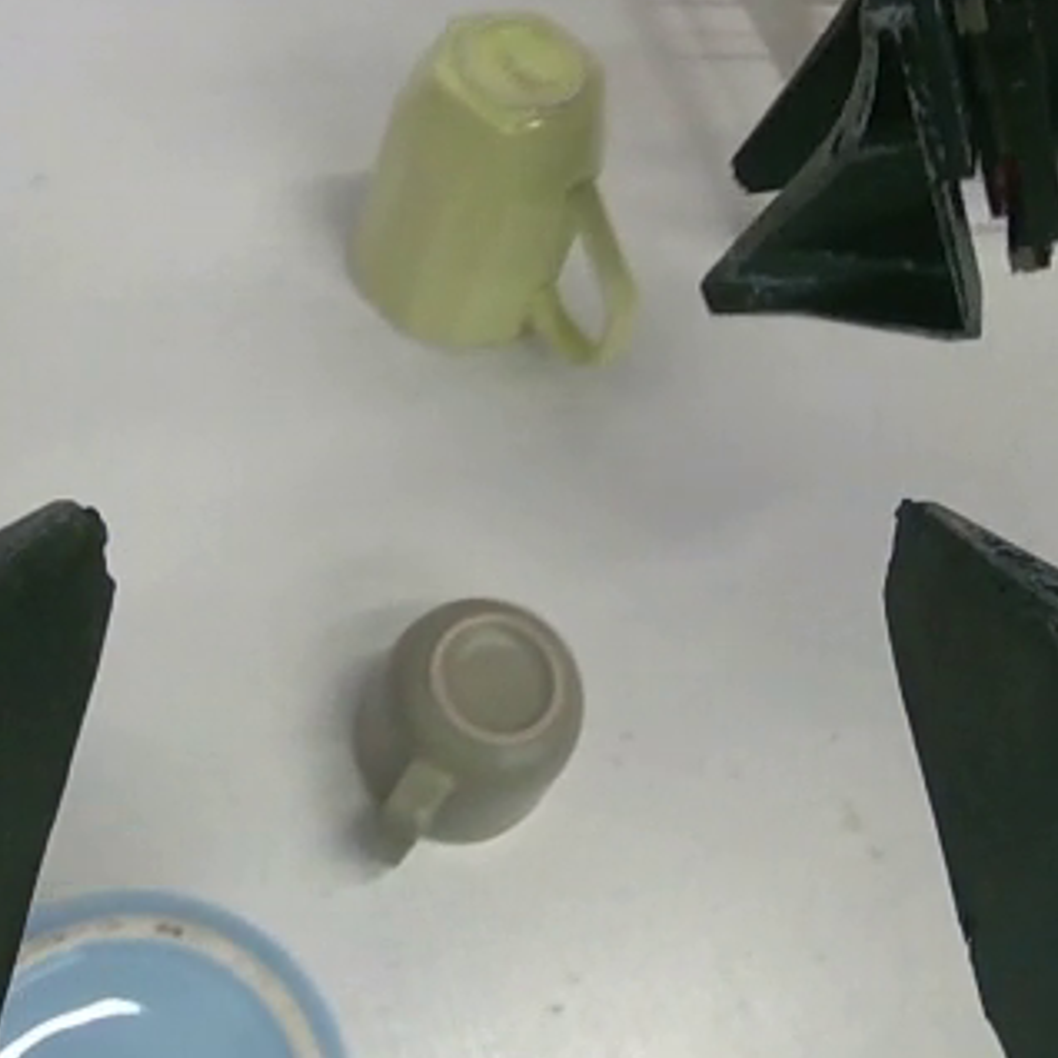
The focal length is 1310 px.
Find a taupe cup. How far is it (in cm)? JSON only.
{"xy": [467, 736], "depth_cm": 36.6}
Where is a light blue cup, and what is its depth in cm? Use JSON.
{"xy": [161, 1026], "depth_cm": 27.7}
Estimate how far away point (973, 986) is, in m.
0.42
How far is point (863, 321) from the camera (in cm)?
35.7
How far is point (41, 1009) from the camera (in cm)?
27.3
